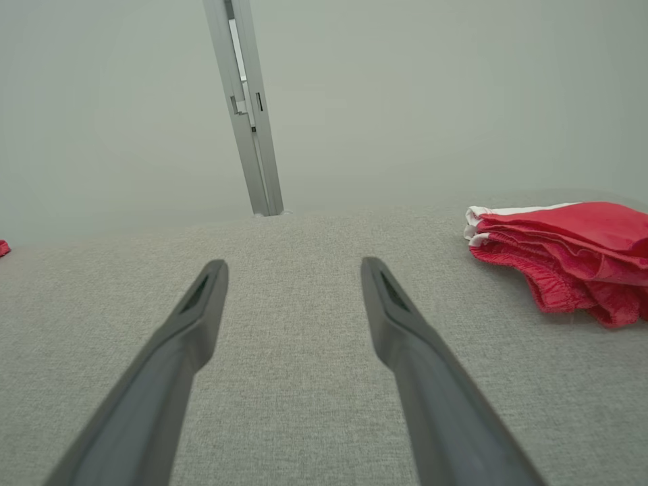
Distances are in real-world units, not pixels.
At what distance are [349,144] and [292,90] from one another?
0.519ft

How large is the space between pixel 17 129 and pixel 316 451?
3.043 ft

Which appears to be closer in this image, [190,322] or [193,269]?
[190,322]

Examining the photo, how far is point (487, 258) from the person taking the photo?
11.88 inches

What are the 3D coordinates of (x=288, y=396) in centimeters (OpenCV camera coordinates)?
(-2.3, 9.9, 21.3)

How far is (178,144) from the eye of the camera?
2.280ft

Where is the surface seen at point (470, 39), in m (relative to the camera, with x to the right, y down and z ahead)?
(0.260, -0.363, 0.616)

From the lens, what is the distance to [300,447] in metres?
0.188

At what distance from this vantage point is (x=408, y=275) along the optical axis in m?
0.311

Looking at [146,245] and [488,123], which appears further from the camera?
[488,123]

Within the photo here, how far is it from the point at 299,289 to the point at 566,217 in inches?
10.01

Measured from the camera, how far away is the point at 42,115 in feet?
2.134

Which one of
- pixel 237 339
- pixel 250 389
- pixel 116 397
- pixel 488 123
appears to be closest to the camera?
pixel 116 397

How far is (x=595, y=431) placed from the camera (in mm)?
188

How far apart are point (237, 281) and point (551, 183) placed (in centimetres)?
72.8

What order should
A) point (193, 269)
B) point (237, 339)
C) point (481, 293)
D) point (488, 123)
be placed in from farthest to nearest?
point (488, 123), point (193, 269), point (481, 293), point (237, 339)

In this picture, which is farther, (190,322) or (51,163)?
(51,163)

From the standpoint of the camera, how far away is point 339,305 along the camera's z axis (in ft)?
0.919

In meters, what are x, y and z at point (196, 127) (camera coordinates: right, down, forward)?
(-0.270, -0.246, 0.679)

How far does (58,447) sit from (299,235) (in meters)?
0.287

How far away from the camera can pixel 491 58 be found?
63.2 centimetres

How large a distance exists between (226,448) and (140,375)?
0.518 feet

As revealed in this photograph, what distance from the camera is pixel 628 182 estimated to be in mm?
753
